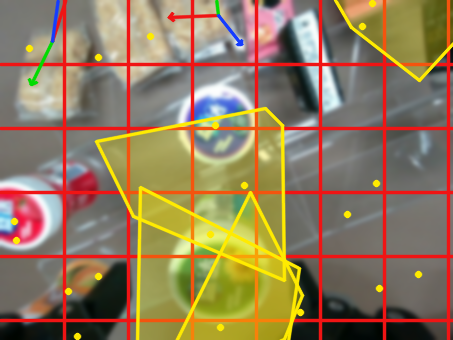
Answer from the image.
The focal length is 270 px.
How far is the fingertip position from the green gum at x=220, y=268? Approx. 1.5cm
